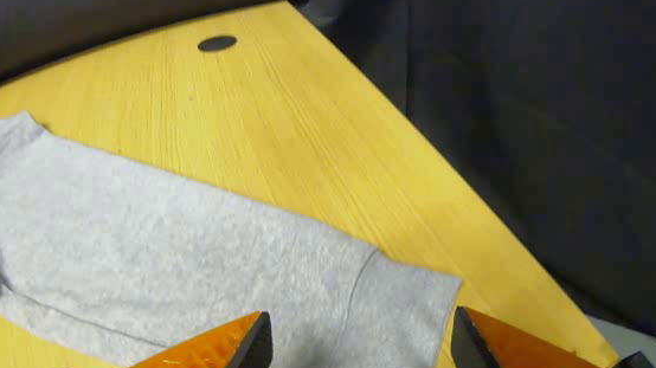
* **the cuff at [406, 331] camera depth:** 202 mm
* **camera-to-spot at [387, 37] distance:** 756 mm
* **measured depth of the spot at [460, 271]:** 232 mm
* **far object the spot at [341, 154] vs the spot at [419, 365]:** the spot at [341, 154]
* **the spot at [600, 167]-the spot at [62, 223] closer to camera:** the spot at [62, 223]
* **the spot at [40, 84] observed depth:** 462 mm
